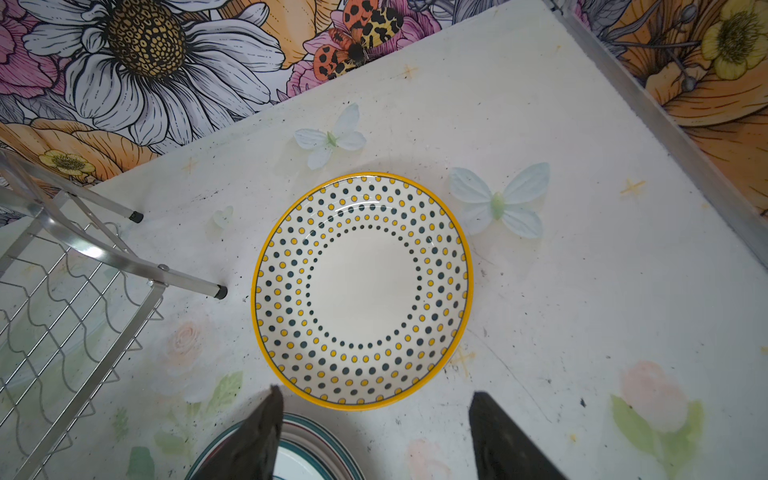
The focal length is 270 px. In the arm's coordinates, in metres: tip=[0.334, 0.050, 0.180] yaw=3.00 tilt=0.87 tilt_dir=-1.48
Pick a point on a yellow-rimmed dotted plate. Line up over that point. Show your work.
Yellow-rimmed dotted plate: at (361, 290)
Going straight down, the gripper lands at: (420, 383)
Error right in the picture ≈ -0.061 m
Error up in the picture ≈ 0.078 m
Picture right, in the arm's axes = (cos(yaw), sin(yaw)) = (cos(3.00), sin(3.00)) = (-0.990, 0.141)
Picture up, in the arm's axes = (-sin(yaw), cos(yaw)) = (-0.141, -0.990)
Move = error right × picture right + error up × picture up = -0.061 × (-0.990, 0.141) + 0.078 × (-0.141, -0.990) = (0.049, -0.086) m
Target = tip + move = (0.334, 0.050) + (0.049, -0.086) = (0.383, -0.036) m
Distance to move = √(0.049² + (-0.086)²) = 0.099 m
Lined up already (within 0.02 m)? 0.099 ≥ 0.02, so no
